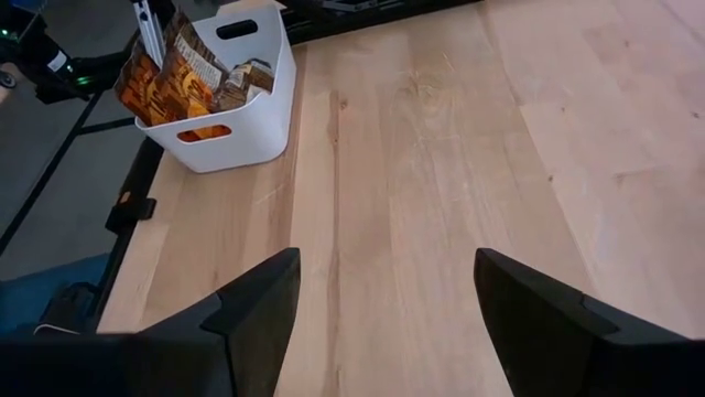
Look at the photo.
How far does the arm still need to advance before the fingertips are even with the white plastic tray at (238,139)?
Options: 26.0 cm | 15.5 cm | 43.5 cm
26.0 cm
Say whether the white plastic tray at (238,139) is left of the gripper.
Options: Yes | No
Yes
